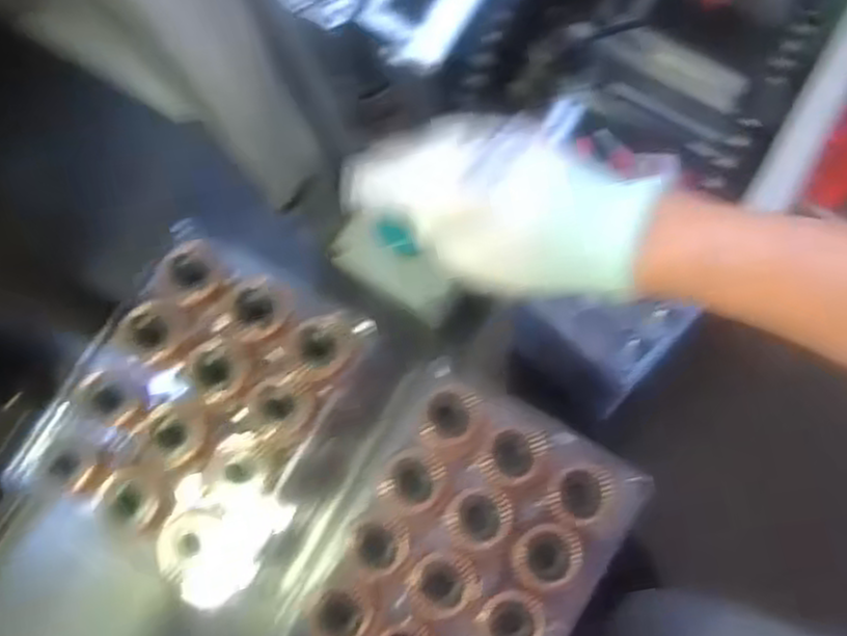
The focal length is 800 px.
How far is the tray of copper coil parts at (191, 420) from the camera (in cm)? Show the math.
Endpoints: (294, 278), (121, 537)
Real size ~ 19.8 cm
Size in the image = sqrt((294 - 121)**2 + (537 - 278)**2) = 311 px
Distance = focal length * real size / size in the image = 800 * 19.8 / 311 = 50.9 cm
